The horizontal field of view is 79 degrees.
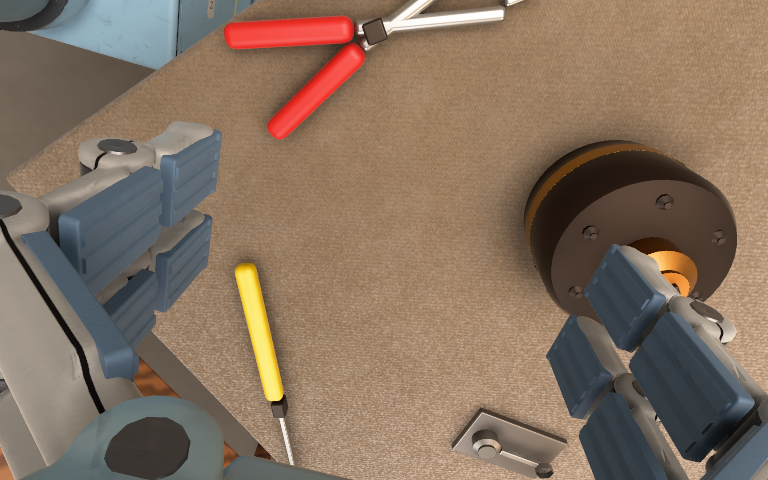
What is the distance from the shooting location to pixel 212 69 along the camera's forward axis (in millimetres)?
518

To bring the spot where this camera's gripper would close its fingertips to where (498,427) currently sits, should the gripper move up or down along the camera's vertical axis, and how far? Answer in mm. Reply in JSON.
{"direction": "down", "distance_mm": 294}

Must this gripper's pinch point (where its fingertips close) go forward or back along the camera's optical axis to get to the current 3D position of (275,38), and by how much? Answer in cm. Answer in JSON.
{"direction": "forward", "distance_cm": 32.7}

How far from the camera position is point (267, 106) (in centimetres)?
53.4

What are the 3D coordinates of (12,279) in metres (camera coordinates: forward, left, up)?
(0.067, 0.054, -0.006)

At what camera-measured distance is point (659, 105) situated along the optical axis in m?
0.508

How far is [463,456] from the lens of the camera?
0.793m

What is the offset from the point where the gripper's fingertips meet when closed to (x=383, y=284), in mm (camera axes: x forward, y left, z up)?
(490, 6, -57)

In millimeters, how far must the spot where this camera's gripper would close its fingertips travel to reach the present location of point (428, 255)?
468

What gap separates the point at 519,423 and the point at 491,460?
0.300 feet

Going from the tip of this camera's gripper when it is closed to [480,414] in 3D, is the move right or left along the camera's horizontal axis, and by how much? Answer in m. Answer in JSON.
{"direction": "right", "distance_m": 0.146}

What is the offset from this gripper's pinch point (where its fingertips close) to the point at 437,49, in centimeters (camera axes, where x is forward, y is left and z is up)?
(34.6, -5.2, 20.8)

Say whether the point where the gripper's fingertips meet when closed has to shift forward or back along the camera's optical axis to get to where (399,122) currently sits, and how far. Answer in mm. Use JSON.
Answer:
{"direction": "forward", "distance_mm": 385}

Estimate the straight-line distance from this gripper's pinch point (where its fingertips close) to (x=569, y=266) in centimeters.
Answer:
36.8

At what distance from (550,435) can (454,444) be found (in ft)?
0.507

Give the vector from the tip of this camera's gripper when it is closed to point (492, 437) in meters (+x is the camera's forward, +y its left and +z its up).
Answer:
(0.581, -0.165, -0.306)

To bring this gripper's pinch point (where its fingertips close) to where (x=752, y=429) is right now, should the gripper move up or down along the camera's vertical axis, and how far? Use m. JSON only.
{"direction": "down", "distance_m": 0.030}

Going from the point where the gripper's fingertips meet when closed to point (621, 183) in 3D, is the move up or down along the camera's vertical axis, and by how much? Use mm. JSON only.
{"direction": "up", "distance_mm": 57}

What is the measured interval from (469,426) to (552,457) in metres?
0.153

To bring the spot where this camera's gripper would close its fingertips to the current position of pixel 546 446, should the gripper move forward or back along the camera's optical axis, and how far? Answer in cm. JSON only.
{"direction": "forward", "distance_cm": 60.3}
